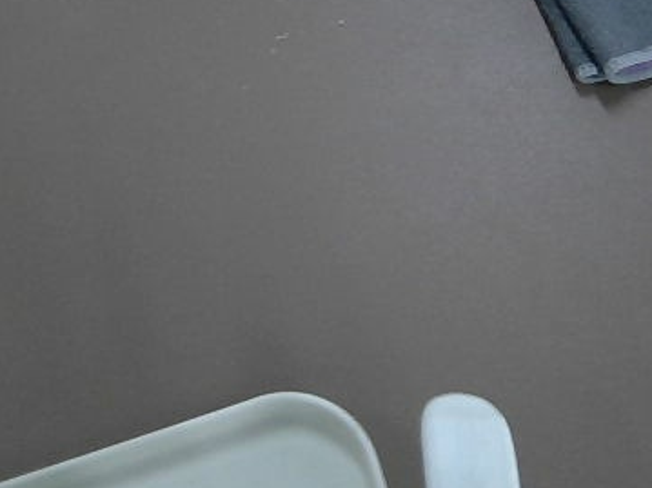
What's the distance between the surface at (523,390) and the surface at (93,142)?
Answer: 21.2 cm
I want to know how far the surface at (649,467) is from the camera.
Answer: 28.9 cm
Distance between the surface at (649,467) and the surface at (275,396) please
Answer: 13.5 cm
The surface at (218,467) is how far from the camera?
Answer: 31.3 cm
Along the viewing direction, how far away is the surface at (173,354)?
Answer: 33.3 cm
